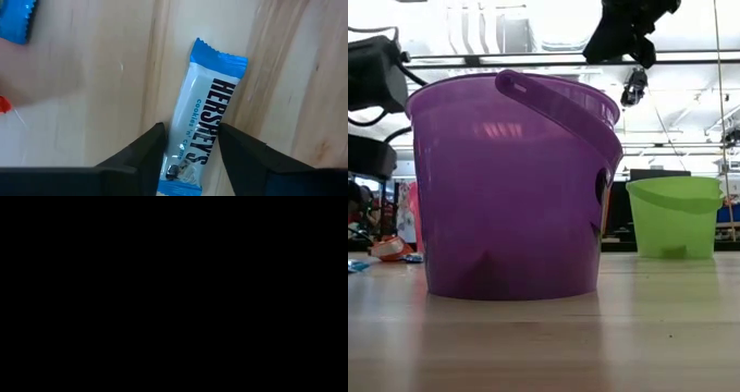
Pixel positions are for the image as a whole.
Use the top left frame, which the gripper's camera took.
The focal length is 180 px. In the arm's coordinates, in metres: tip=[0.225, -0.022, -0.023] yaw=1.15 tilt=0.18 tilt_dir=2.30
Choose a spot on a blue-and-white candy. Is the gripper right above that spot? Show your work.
Blue-and-white candy: at (204, 117)
Spot straight below the gripper: (191, 130)
Error right in the picture ≈ 0.003 m
Error up in the picture ≈ 0.015 m
Picture right, in the arm's axes = (cos(yaw), sin(yaw)) = (cos(1.15), sin(1.15)) = (0.408, 0.913)
Picture up, in the arm's axes = (-sin(yaw), cos(yaw)) = (-0.913, 0.408)
Move = error right × picture right + error up × picture up = 0.003 × (0.408, 0.913) + 0.015 × (-0.913, 0.408) = (-0.012, 0.009) m
New position = tip + move = (0.225, -0.022) + (-0.012, 0.009) = (0.213, -0.013) m
Distance to move = √((-0.012)² + 0.009²) = 0.015 m
Lined up (within 0.02 m)? 0.015 < 0.02, so yes
